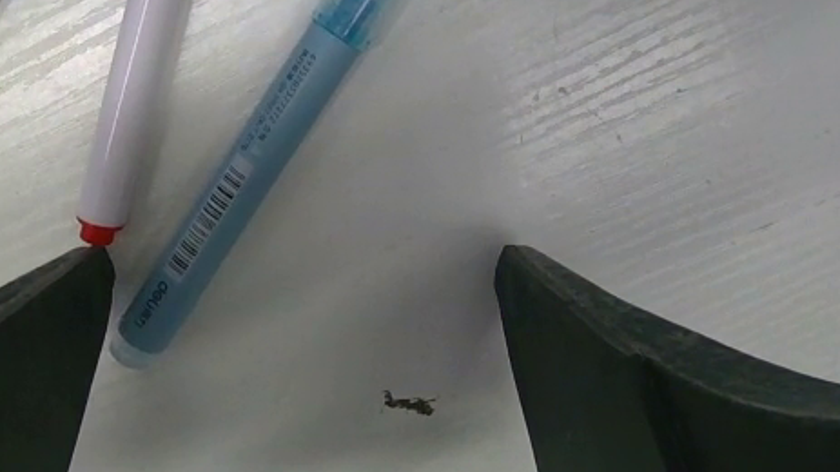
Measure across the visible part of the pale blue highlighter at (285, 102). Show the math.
Physical size ~ 1.1 cm
Endpoints: (267, 91), (314, 121)
Size in pixels = sqrt((314 - 267)**2 + (121 - 91)**2) = 56 px
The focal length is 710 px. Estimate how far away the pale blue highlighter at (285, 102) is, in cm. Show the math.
Distance = focal length * physical size / size in pixels = 710 * 1.1 / 56 = 13.9 cm
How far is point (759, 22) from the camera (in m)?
0.137
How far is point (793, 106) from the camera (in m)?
0.141
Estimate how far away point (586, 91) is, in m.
0.141
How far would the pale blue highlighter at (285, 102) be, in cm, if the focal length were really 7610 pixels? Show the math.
Distance = focal length * physical size / size in pixels = 7610 * 1.1 / 56 = 149.5 cm
